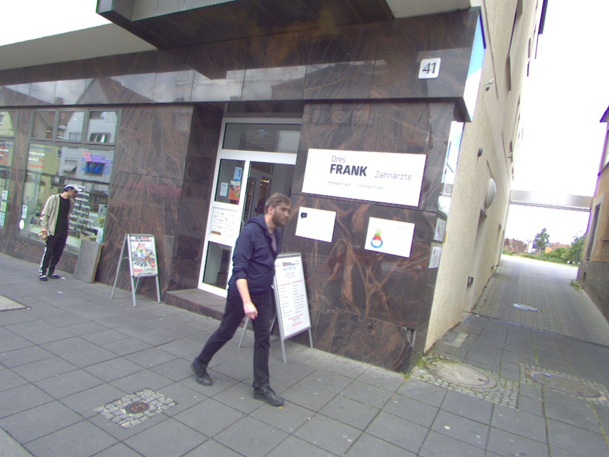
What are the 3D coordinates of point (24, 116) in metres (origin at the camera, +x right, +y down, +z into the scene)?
(-6.36, -2.45, 8.44)

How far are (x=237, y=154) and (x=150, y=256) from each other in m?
2.10

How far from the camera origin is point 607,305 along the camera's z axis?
408 inches

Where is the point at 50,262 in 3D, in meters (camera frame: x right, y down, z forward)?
(-4.57, 0.59, 6.62)

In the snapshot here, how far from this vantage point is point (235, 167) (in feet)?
22.1

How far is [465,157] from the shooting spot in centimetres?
486

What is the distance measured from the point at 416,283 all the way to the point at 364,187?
119cm

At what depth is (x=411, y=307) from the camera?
13.1 ft

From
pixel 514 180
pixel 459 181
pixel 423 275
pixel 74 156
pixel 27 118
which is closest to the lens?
pixel 423 275

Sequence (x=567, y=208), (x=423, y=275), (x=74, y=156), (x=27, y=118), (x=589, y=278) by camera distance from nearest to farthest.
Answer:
(x=423, y=275) < (x=27, y=118) < (x=74, y=156) < (x=589, y=278) < (x=567, y=208)

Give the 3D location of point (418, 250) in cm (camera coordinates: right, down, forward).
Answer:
(120, 22, 399)

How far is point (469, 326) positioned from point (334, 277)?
417 cm

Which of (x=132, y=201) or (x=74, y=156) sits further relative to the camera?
(x=74, y=156)

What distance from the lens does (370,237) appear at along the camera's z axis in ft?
14.0

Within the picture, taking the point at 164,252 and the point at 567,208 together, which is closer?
the point at 164,252

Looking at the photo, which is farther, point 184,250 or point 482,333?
point 482,333

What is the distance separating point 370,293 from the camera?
13.8ft

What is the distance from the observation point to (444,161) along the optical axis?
391cm

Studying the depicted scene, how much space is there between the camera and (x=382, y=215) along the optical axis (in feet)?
13.7

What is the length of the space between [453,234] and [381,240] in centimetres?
139

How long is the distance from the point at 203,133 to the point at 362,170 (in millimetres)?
2930

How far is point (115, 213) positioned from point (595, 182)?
18.2 m

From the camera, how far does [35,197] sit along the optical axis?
8584mm
